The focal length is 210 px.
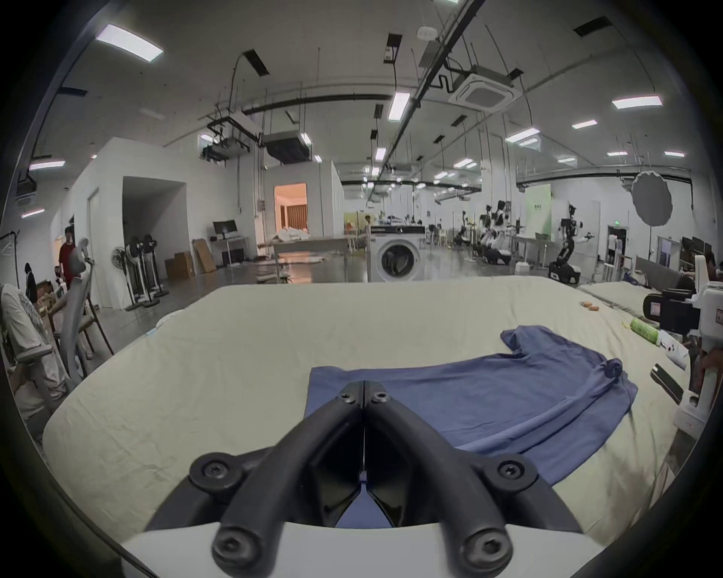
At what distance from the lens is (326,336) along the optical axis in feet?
1.79

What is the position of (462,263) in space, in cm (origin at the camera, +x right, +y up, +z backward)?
(243.5, 61.6, -475.6)

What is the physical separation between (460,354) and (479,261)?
5435 millimetres

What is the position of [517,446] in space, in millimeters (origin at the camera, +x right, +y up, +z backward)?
(222, -225, -194)

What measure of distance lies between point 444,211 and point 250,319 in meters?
8.57

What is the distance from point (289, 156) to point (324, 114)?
2.58m

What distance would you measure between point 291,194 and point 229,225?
255.4cm

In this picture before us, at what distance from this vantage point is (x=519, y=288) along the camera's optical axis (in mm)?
868

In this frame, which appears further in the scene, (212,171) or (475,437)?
(212,171)

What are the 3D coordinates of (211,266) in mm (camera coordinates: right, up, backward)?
(-3814, 582, -4544)

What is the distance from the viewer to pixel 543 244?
13.132 ft

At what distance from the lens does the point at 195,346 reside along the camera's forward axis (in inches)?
17.74

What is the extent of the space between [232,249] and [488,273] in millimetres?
6515

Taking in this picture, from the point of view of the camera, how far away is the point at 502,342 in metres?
0.46

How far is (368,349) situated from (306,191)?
6.96 meters

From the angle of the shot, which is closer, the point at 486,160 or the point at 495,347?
the point at 495,347

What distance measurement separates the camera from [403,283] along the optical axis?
101.5cm

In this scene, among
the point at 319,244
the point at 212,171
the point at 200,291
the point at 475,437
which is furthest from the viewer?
the point at 212,171

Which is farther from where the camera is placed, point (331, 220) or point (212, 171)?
point (331, 220)

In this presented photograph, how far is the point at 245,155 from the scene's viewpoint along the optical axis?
5.08 metres

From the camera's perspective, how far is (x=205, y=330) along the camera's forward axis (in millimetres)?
543

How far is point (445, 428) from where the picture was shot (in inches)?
10.11

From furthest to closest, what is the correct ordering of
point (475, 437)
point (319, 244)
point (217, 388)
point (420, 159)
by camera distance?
point (420, 159)
point (319, 244)
point (217, 388)
point (475, 437)
